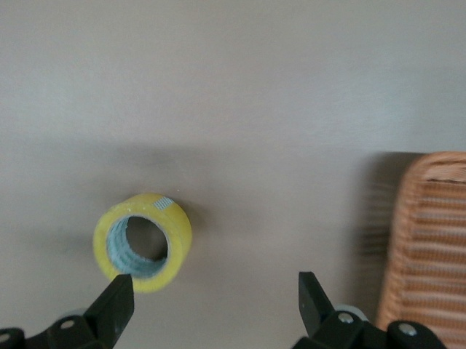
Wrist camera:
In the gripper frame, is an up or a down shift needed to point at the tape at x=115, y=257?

down

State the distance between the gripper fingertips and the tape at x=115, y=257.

21.4 centimeters

